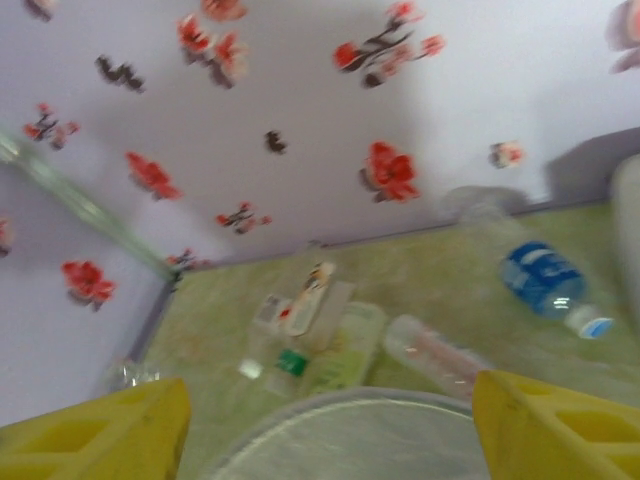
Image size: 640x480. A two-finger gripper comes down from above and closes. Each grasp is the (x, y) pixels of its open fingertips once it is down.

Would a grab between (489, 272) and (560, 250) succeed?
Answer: Yes

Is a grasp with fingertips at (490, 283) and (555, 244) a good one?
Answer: Yes

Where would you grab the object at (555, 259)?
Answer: [[494, 286], [555, 246]]

